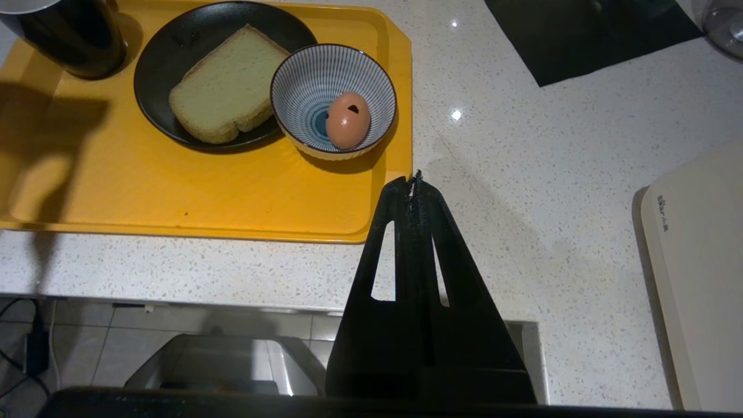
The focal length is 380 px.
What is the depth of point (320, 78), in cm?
36.5
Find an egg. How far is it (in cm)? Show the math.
Location: (349, 118)
Edges: (347, 92), (347, 148)
Span in the image = 148 - 92 = 56 px
True span ~ 5.3 cm
Distance from the camera = focal length * true span / span in the image = 380 * 5.3 / 56 = 36.0 cm
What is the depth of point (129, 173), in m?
0.381
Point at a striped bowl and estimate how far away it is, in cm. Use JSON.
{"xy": [326, 70], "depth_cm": 36.4}
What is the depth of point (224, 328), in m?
1.151
